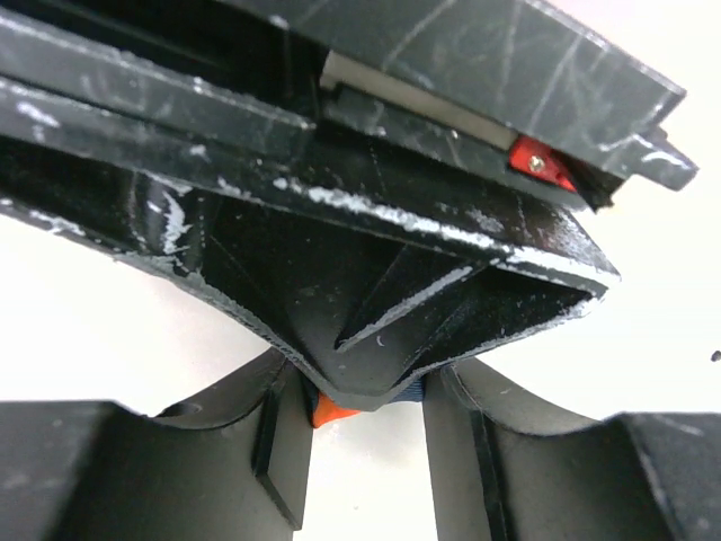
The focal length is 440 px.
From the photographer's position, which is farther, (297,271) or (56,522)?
(297,271)

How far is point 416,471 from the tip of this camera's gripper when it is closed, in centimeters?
6.2

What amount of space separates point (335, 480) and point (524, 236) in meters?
0.145

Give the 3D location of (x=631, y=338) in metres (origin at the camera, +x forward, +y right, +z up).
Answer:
(0.158, 0.096, -0.024)

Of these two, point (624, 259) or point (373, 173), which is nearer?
point (373, 173)

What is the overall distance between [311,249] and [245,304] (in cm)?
1.4

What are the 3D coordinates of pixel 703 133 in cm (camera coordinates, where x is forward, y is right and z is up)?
(15.1, 11.7, 4.8)

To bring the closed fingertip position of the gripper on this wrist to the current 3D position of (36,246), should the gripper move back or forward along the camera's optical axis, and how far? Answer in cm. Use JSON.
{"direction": "forward", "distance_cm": 2.0}

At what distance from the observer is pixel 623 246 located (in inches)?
6.11

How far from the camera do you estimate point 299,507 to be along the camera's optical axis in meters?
0.104

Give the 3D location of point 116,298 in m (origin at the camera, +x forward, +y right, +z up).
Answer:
(0.169, -0.097, -0.010)

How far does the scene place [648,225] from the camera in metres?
0.154

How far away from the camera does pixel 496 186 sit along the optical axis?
0.205ft

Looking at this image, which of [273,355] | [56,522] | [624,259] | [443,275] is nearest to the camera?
[56,522]

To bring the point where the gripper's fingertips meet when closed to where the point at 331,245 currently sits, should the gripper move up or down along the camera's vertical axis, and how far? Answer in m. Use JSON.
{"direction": "up", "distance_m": 0.023}

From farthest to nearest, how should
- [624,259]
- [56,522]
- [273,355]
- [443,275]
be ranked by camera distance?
[624,259]
[273,355]
[443,275]
[56,522]

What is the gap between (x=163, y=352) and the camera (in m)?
0.170

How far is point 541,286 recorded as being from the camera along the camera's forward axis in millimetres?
72

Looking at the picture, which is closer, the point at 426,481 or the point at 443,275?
the point at 443,275

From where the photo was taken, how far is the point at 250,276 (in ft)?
0.236

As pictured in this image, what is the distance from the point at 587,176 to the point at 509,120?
19 mm

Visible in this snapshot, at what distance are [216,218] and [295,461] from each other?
0.063 meters

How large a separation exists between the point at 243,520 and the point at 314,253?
0.044 m

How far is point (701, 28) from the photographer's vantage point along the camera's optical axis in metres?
0.149

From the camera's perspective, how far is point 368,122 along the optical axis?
0.161ft

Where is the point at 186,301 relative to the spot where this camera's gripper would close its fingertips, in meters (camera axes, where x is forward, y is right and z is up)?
(0.018, -0.070, 0.008)

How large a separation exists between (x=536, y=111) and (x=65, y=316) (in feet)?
0.621
